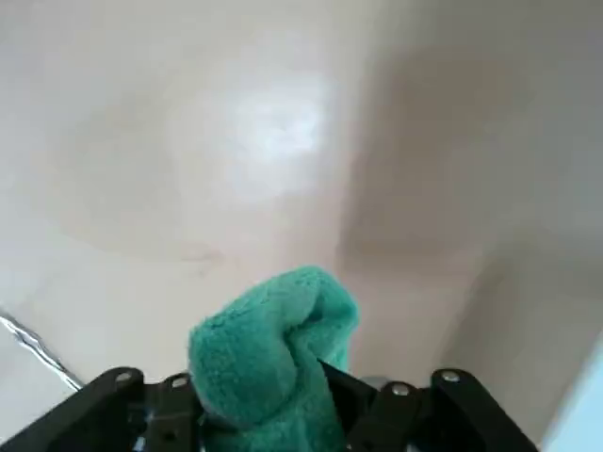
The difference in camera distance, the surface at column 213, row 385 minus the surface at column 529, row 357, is -222 millimeters.
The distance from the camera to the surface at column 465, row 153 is 256 millimeters.
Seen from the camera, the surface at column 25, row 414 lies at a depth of 545 millimeters.
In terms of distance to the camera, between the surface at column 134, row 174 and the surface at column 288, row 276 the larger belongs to the surface at column 134, row 174.
